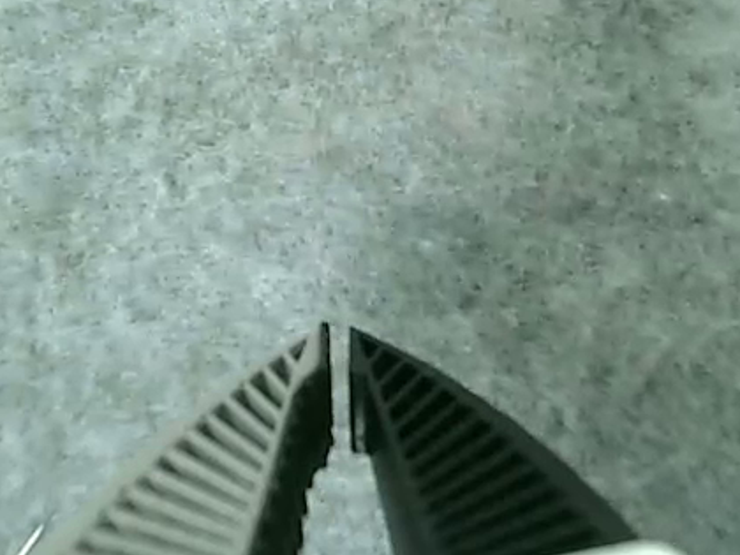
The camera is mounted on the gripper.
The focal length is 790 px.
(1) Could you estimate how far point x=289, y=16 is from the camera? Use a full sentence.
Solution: In camera coordinates, point x=289, y=16 has a depth of 173 millimeters.
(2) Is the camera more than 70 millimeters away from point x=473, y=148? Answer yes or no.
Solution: Yes.
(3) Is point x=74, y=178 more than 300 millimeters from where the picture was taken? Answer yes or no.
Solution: No.
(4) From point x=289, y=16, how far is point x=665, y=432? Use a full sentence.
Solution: Measured in 3D, the distance from point x=289, y=16 to point x=665, y=432 is 118 millimeters.
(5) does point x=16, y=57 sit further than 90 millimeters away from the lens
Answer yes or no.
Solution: Yes.
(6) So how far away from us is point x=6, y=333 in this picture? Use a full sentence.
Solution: Point x=6, y=333 sits 173 millimeters from the camera.
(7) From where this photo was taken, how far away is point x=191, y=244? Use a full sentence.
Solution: Point x=191, y=244 lies at roughly 171 millimeters from the camera.
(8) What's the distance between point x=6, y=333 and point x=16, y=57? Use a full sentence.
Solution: A straight line from point x=6, y=333 to point x=16, y=57 would be 60 millimeters long.
